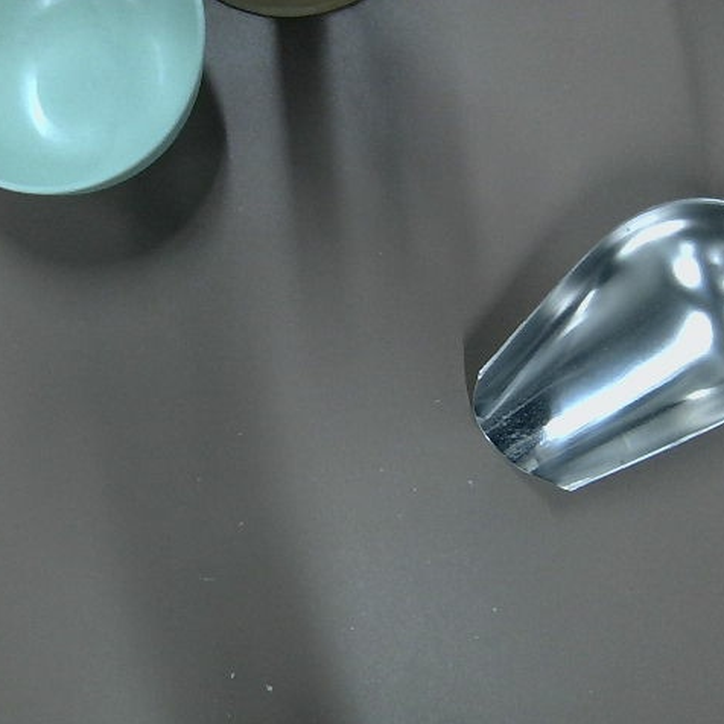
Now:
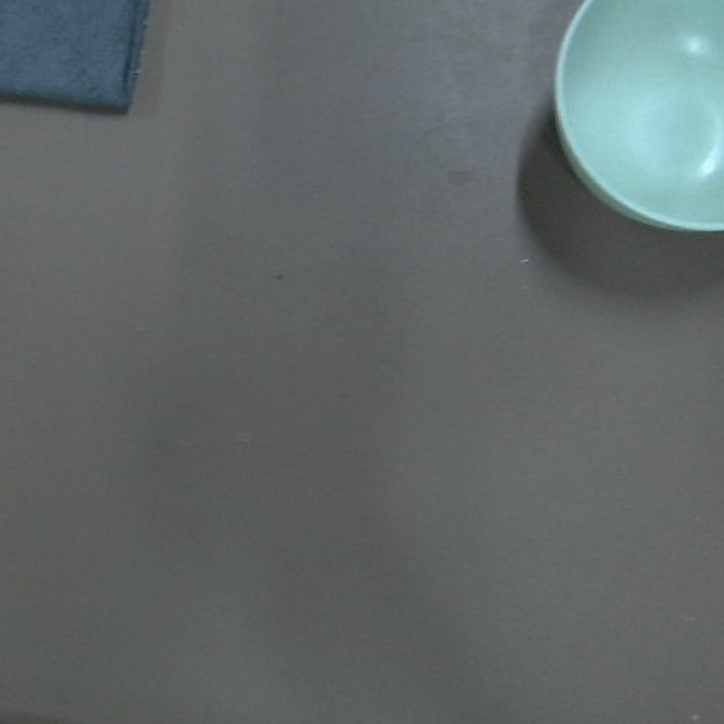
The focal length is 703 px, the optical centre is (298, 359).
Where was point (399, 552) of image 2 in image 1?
out of view
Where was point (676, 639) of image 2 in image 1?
[207, 605]
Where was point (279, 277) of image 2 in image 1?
out of view
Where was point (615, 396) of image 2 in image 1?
[102, 374]
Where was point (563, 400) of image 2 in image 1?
[53, 389]
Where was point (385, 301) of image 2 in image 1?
out of view
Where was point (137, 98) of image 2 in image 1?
out of view
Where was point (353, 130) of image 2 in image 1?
out of view
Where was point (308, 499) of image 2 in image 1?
out of view
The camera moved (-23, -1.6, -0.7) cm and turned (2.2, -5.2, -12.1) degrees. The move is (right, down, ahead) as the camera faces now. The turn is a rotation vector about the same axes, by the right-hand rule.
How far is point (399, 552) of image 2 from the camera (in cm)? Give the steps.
Match in image 1: out of view, so can't triangulate
Estimated depth ≈ 37.3 cm
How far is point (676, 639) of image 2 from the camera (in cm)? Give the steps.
Match in image 1: (207, 605)
Lens distortion: small
Without the rotation = (207, 605) rotated by (-2.2, 5.2, 12.1) degrees = (218, 615)
Parallax in x = 218 - 676 = -458 px
Pixels from centre = 218 - 298 = -80 px
Depth = (focal length · move right - pixels from centre · move ahead) / parallax = (703 · (-23) - (-80) · (-0.7)) / (-458) = (-16169 - 56) / (-458) = -16225 / (-458) = 35.4 cm
